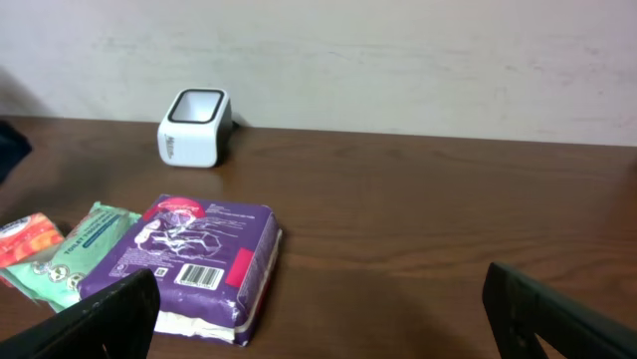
If this photo were printed on thin paper and held up to a light, would the barcode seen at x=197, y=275 look to the right or left of the packet seen at x=47, y=278 when seen from the back?
Options: left | right
left
Suppose the frame gets spun around a half turn. Would the packet seen at x=47, y=278 then be to the right or left of the purple pack?
Options: right | left
right
Is the gripper's right side, from the camera's view, the side facing the barcode?
Options: yes | no
no
Would packing the purple pack away shrink the tally of items right of the gripper in the camera's view?
Options: yes | no
no
